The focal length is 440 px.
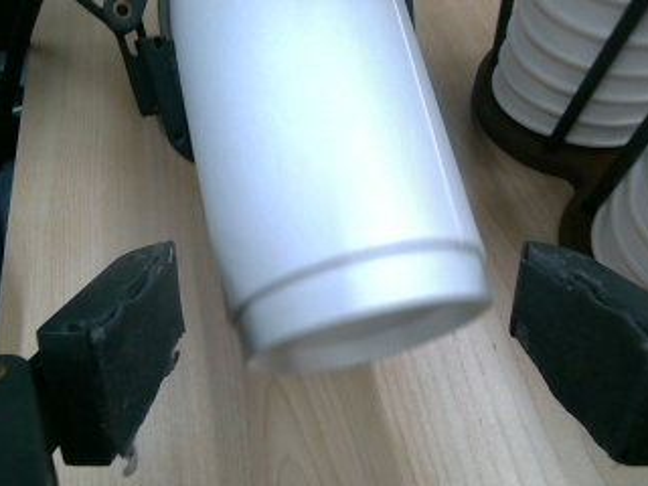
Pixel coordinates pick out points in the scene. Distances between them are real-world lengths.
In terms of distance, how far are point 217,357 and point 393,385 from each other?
0.077 metres

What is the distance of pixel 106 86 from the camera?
0.285 metres

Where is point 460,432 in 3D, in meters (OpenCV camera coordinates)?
(0.053, 0.074, 0.173)

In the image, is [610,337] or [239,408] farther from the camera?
[239,408]

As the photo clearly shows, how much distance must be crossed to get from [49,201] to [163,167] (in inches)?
2.61

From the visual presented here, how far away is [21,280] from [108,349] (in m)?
0.198

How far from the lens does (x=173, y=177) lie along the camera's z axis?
0.244 metres

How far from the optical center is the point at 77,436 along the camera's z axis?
6.5 centimetres

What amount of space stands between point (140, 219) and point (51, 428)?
7.10 inches

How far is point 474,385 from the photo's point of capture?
18.0cm

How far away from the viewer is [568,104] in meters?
0.202

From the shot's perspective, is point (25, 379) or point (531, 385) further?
point (531, 385)

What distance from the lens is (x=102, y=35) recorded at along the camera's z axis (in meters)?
0.312

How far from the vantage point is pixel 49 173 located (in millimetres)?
253

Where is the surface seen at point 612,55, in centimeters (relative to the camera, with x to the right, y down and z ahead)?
(11.0, -7.2, 17.0)

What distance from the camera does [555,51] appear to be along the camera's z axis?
189 millimetres

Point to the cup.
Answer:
(329, 173)

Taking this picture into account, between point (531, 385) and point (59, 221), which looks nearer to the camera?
point (531, 385)
